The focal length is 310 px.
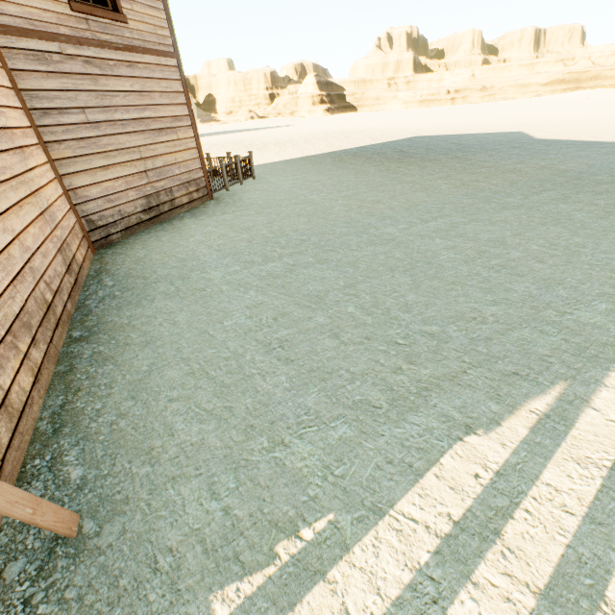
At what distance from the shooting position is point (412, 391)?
2.89 meters

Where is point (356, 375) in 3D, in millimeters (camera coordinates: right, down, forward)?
(501, 685, 3111)

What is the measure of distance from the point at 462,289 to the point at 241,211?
6308 millimetres

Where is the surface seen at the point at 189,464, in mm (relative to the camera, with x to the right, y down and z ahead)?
(-933, 1245, 2438)

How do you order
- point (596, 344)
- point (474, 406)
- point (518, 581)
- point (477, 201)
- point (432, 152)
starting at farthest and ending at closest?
point (432, 152) > point (477, 201) > point (596, 344) > point (474, 406) > point (518, 581)

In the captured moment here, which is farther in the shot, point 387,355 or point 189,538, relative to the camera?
point 387,355

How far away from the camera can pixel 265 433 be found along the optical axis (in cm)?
262

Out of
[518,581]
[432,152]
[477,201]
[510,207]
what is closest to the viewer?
[518,581]

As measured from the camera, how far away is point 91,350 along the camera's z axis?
12.4 ft

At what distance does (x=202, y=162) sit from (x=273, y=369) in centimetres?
845

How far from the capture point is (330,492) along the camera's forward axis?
219cm

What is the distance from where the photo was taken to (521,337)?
3.40 meters

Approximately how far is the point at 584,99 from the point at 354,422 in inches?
3107

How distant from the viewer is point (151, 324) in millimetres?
4156

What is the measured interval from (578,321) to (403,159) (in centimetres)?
1246

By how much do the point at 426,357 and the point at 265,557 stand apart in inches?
89.1

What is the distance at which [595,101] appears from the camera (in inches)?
1789

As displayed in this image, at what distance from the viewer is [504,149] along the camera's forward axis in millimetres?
14359

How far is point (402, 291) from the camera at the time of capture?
4398mm

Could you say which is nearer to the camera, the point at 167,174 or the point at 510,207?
the point at 510,207

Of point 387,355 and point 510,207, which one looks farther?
point 510,207

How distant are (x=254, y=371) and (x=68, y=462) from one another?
1688 millimetres

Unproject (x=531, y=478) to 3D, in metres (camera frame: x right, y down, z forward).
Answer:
(1.58, 1.20, 2.17)
